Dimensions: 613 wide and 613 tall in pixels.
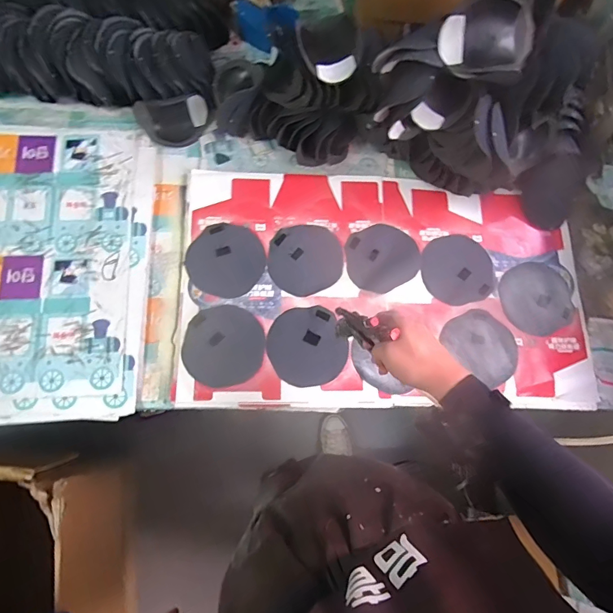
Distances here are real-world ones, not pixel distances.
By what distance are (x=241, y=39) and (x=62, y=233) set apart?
635 mm

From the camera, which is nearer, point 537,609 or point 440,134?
point 537,609

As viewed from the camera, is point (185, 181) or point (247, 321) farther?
point (185, 181)

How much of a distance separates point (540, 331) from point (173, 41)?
3.090ft

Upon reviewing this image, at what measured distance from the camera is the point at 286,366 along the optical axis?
0.76m

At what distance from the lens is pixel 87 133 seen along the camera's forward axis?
85.9 cm

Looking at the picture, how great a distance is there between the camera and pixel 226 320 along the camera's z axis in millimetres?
767

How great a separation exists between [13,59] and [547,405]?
124.4 centimetres

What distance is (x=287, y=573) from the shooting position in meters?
0.41

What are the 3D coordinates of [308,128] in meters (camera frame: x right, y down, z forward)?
(0.004, -0.354, 0.815)

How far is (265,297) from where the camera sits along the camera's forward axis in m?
0.79

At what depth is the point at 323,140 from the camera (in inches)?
32.24

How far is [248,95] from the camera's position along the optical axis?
0.79 meters

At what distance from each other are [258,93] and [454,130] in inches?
15.21

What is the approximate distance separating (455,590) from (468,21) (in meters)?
0.76

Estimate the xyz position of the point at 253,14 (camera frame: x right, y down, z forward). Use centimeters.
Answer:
(-12.0, -66.5, 92.9)

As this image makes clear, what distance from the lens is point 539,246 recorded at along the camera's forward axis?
871 mm

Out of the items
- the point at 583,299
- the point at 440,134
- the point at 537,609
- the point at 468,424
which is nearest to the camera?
the point at 537,609

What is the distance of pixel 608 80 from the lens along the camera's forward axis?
101.5 cm

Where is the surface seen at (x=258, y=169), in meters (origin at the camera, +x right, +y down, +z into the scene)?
(-0.104, -0.294, 0.876)

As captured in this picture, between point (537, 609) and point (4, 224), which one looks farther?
point (4, 224)

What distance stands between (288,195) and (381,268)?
0.25 metres

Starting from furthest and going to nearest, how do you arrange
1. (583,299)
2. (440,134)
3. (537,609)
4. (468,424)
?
(583,299) > (440,134) > (468,424) > (537,609)
